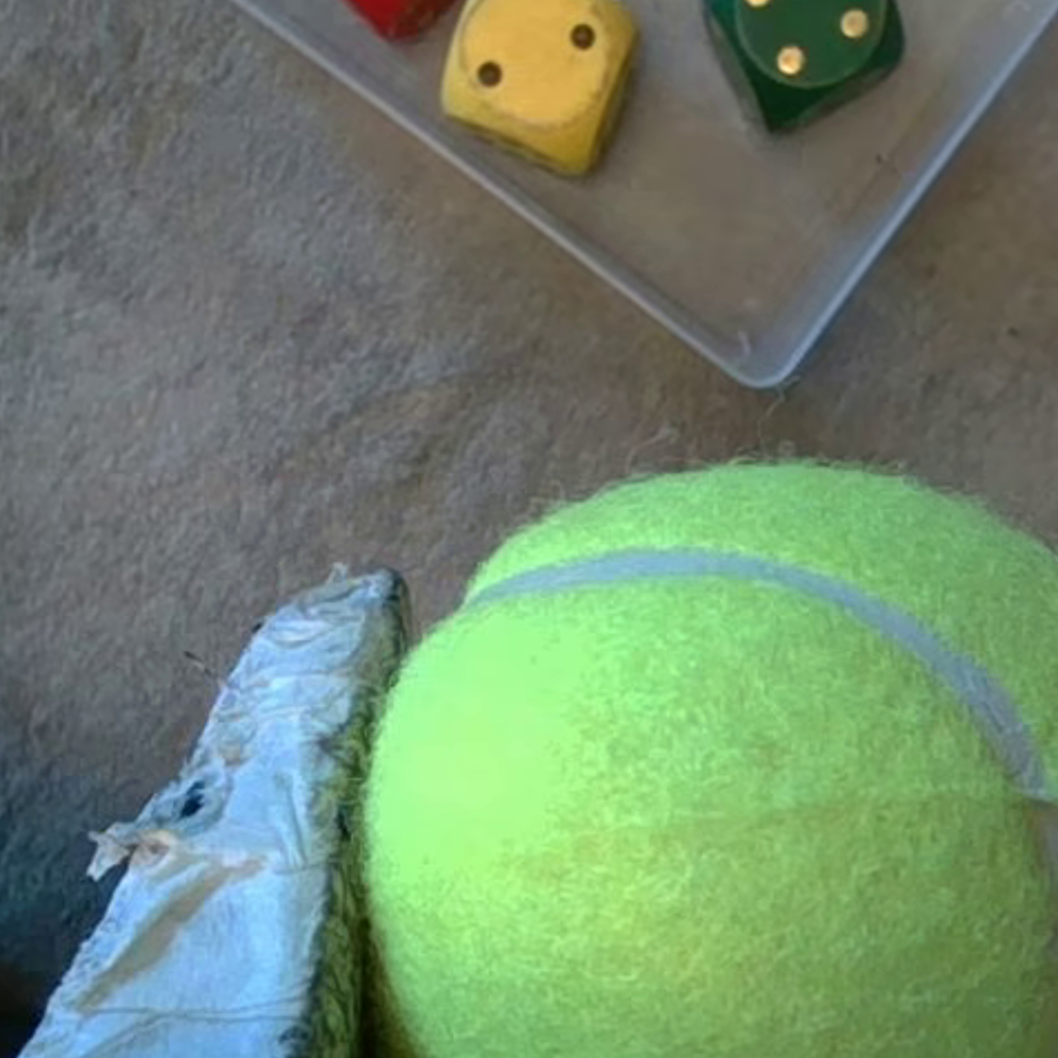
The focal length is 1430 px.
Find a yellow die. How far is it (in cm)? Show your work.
Pixel: (547, 34)
Edge pixels: (461, 22), (622, 103)
Apparent size = sqrt((622 - 461)**2 + (103 - 22)**2) = 180 px
Actual size ~ 5.4 cm
Distance from the camera = focal length * actual size / apparent size = 1430 * 5.4 / 180 = 42.9 cm
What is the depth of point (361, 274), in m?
0.50
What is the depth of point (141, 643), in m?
0.53
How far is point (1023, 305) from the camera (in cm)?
49.4
